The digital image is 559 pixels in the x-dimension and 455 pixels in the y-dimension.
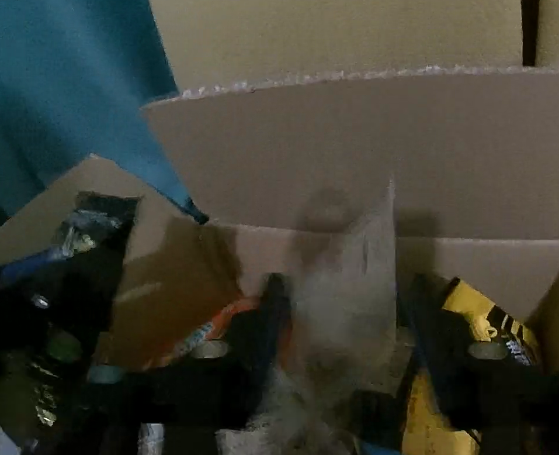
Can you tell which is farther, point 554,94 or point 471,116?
point 471,116

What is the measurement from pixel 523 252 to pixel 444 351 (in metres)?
0.148

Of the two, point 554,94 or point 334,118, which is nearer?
point 554,94

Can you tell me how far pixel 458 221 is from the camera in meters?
0.185

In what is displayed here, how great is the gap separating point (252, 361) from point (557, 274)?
202 millimetres

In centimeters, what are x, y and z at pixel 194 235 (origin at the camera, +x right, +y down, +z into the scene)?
(-6.5, 0.7, 27.2)

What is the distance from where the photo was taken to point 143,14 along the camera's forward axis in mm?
215

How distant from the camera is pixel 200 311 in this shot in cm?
27.5

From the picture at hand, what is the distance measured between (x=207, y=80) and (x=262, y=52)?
41mm

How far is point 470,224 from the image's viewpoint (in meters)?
0.183

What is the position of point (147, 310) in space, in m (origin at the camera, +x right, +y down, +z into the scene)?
(-0.092, 0.057, 0.232)

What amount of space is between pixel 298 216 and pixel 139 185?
4.99 inches

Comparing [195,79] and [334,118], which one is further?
[195,79]

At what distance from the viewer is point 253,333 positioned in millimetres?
85

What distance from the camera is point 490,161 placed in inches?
5.71

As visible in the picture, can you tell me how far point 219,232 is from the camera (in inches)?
10.99

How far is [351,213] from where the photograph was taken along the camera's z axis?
0.215 m
